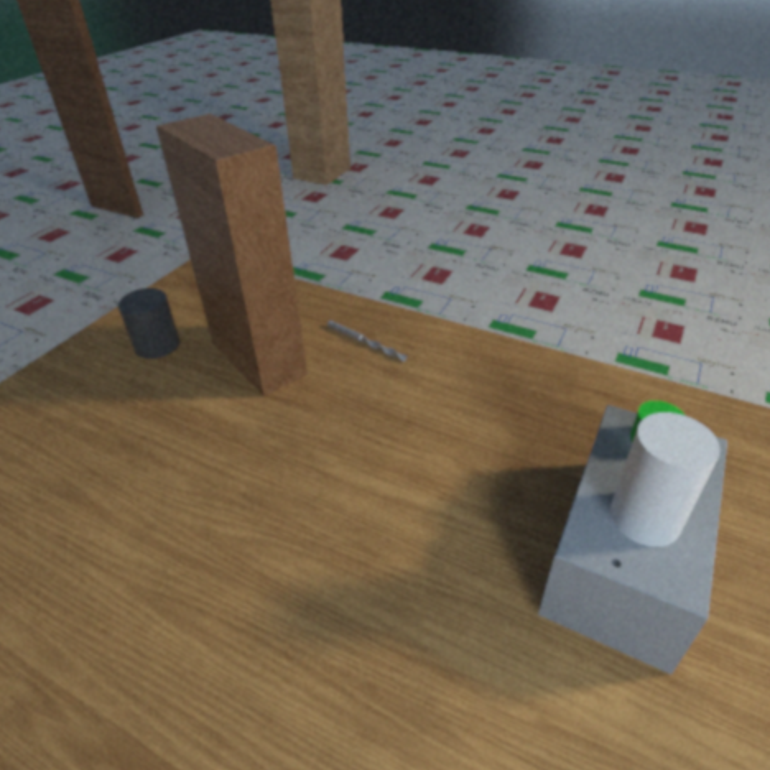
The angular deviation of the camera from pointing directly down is 49 deg.
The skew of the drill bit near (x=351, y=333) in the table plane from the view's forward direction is 51 deg.
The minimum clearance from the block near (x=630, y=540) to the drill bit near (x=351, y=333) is 0.152 metres.
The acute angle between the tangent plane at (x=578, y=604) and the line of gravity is 0 deg.
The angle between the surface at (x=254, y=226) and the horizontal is 90 deg.
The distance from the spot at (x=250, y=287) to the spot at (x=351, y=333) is 0.119 metres.
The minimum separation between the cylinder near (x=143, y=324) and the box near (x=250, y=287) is 0.027 metres.
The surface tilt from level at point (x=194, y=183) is 90 deg.
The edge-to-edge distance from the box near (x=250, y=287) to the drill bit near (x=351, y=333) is 0.045 metres.
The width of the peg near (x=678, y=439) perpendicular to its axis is 0.031 metres.
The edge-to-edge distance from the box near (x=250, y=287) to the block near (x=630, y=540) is 0.205 metres.
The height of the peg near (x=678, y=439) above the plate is 0.052 metres.
